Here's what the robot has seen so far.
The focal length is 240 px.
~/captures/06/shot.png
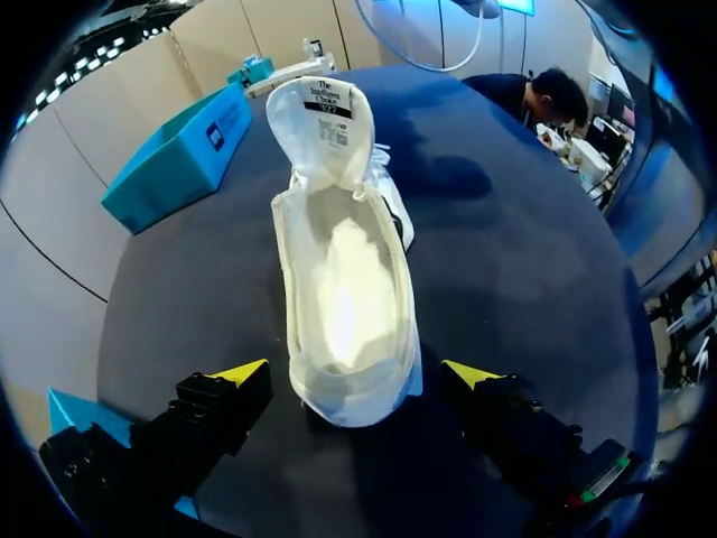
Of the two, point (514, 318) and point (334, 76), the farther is point (334, 76).
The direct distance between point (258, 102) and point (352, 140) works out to 80.8 cm.
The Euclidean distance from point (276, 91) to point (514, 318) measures 26.5 cm.
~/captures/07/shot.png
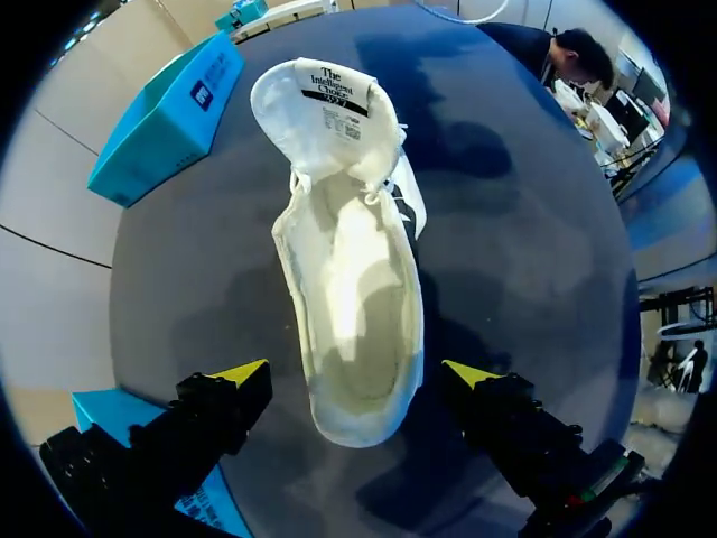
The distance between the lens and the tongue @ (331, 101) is 9.0 cm.
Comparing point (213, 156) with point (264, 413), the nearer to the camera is point (264, 413).
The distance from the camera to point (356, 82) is 6.9 cm.
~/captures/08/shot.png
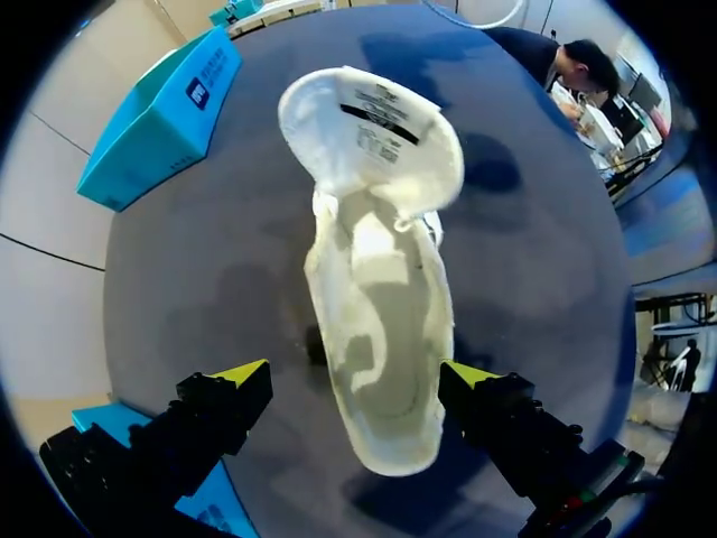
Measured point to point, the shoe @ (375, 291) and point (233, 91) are 47.4 cm apart.
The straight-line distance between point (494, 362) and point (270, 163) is 34.1 cm.
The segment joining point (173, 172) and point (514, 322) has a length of 52.6 cm.
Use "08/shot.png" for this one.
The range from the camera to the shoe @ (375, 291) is 21.7 cm.
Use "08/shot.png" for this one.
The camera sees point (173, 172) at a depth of 28.3 cm.
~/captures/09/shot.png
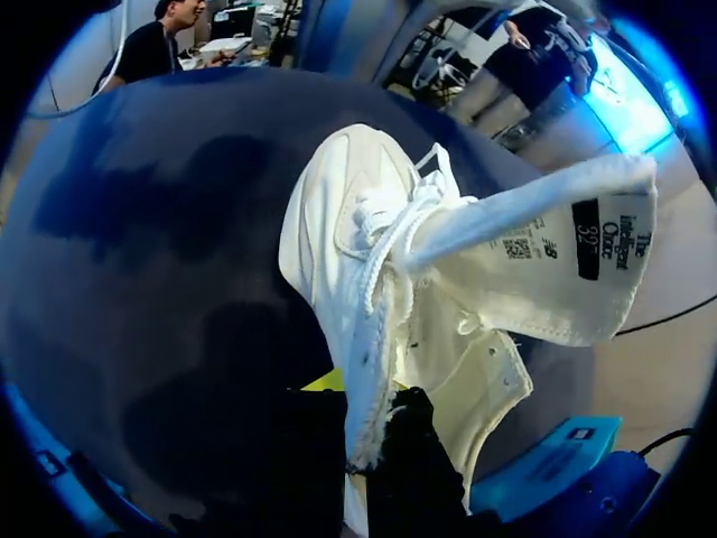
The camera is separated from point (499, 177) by 37.2 cm.
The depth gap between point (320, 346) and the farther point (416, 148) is 11.3 cm.
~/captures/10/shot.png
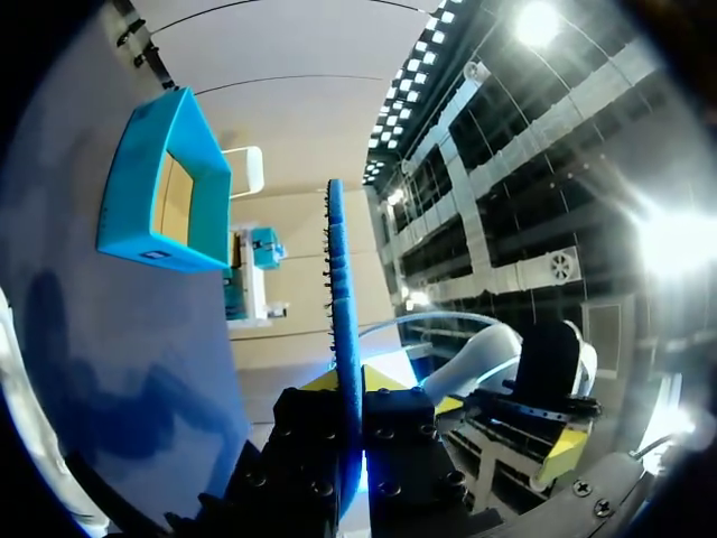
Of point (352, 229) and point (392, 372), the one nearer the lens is point (392, 372).
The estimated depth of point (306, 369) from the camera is 200.7 cm.
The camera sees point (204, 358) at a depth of 57.9 cm.
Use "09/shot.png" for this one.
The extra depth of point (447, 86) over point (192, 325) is 135.4 cm.
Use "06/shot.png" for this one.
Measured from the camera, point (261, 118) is 51.9 cm away.
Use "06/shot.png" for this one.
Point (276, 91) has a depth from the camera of 10.9 cm.
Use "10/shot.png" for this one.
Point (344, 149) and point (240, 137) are 113.8 cm apart.
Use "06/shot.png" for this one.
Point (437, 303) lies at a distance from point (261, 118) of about 65.4 cm.
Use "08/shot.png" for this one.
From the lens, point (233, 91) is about 31.8 cm away.
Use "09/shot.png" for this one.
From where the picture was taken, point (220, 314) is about 17.3 cm away.
